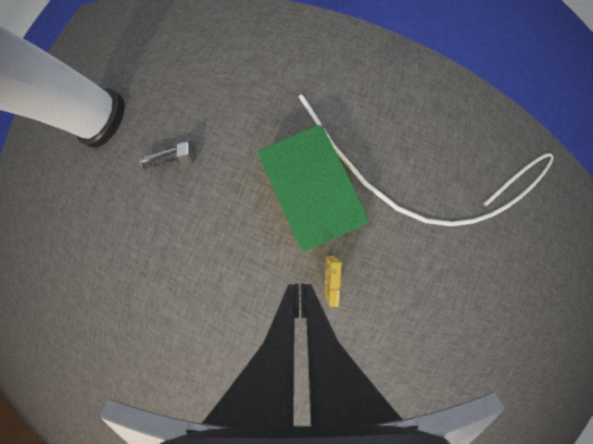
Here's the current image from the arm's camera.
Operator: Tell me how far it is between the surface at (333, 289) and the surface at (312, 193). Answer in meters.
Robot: 0.09
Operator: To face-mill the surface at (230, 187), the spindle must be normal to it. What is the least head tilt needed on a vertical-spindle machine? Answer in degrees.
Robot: 0
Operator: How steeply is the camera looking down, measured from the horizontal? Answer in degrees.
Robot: 87
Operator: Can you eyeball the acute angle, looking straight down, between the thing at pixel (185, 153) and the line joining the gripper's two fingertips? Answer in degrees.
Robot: 6
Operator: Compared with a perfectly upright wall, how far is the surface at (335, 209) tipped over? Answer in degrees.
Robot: 90
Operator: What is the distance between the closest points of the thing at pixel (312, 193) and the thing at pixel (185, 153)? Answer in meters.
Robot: 0.08
